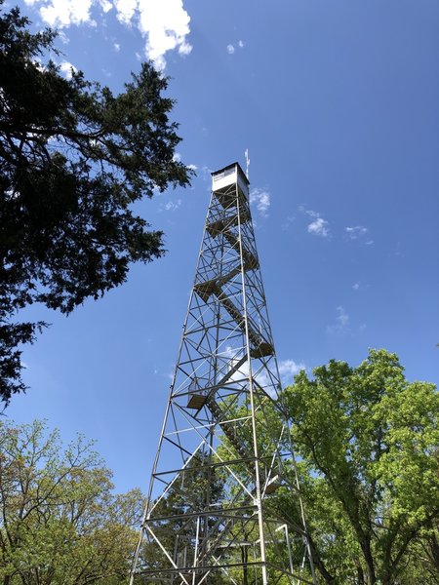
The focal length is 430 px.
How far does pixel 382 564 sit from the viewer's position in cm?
1494

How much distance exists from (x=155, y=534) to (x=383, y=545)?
824 cm

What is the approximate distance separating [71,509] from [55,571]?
109 inches

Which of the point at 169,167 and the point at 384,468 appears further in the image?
the point at 384,468

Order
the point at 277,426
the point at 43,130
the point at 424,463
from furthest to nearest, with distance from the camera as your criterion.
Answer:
the point at 277,426 → the point at 424,463 → the point at 43,130

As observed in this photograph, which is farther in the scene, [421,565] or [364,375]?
[421,565]

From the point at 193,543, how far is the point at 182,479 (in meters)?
6.67

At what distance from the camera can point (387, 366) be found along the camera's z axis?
17484 millimetres

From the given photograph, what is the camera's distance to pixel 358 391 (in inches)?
685

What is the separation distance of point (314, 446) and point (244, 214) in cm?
999

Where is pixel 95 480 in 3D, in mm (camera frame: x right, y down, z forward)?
(-6273, 9471, 21859)

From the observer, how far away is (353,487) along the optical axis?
15.5 meters

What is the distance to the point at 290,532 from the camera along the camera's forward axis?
18.8 m

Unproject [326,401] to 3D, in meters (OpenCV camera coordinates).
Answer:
(4.21, 4.29, 17.09)

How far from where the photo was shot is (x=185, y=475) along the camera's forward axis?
14.1 meters

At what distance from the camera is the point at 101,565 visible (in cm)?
2052

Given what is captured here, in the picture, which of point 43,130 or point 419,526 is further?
point 419,526

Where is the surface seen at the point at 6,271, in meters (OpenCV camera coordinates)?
(-4.90, -0.48, 9.95)

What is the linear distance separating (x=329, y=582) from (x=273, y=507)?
2952 millimetres

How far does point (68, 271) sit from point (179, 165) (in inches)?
156

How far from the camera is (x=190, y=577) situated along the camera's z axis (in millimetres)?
14633

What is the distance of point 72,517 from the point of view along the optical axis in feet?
67.4

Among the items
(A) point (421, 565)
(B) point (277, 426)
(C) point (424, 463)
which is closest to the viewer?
(C) point (424, 463)
